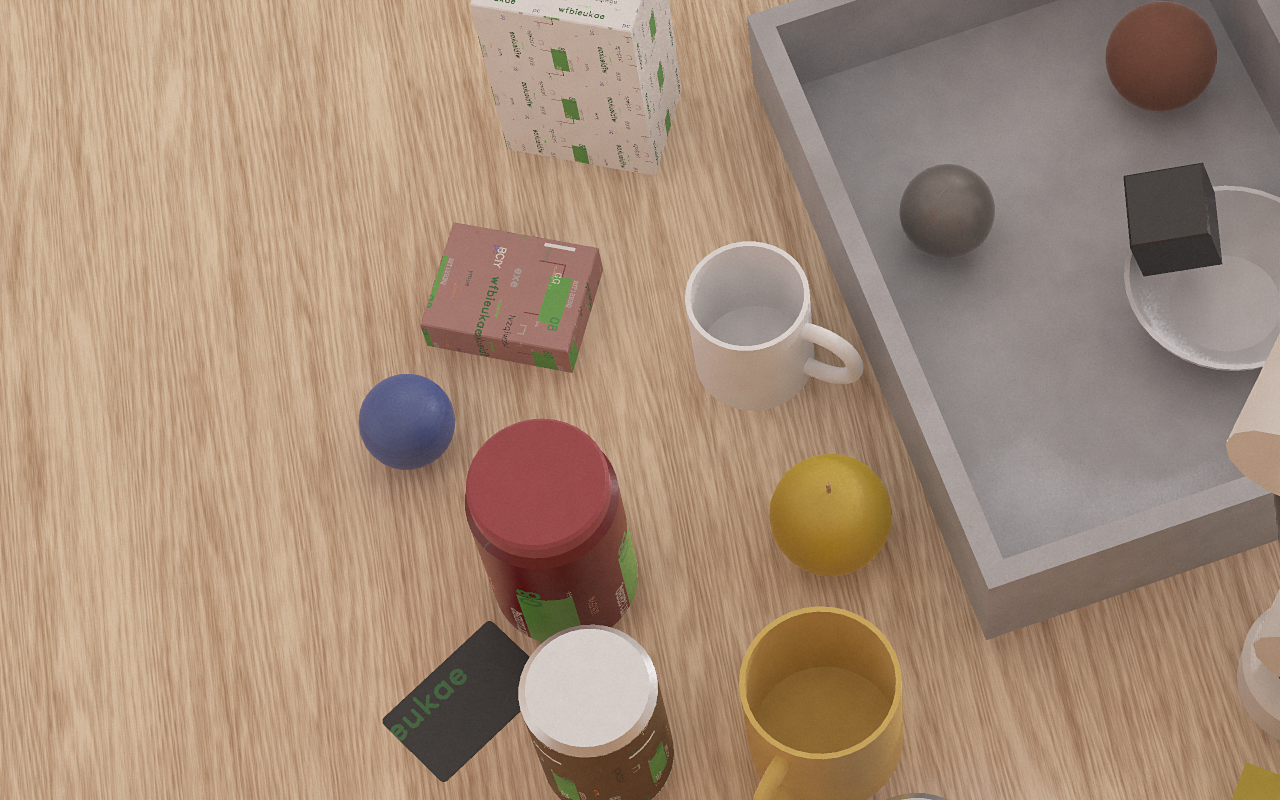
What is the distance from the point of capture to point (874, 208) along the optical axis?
167.7 cm

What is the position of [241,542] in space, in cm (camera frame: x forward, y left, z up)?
(162.0, 23.5, -8.4)

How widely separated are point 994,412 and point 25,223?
62.1cm

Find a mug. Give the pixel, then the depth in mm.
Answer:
(756, 313), 1652 mm

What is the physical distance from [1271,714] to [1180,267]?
0.270 m

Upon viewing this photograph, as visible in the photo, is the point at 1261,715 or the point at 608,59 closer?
the point at 1261,715

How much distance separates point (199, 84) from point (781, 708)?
1.875 feet

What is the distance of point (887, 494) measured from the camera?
1551 mm

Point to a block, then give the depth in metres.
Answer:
[1172,219], 1.558 metres

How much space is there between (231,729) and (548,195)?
38.7cm

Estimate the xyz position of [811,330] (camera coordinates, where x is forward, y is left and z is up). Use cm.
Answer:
(157.0, -9.8, 4.0)

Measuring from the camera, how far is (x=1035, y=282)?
1.644 metres

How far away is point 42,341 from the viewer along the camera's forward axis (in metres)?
1.694

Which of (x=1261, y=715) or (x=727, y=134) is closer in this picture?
(x=1261, y=715)

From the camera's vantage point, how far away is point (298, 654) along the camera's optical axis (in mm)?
1585

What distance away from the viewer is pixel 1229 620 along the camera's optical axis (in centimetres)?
154.1

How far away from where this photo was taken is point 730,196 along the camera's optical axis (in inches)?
66.70

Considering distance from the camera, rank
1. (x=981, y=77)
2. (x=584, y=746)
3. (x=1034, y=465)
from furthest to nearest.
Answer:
1. (x=981, y=77)
2. (x=1034, y=465)
3. (x=584, y=746)

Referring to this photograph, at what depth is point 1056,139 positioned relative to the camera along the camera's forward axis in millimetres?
1687
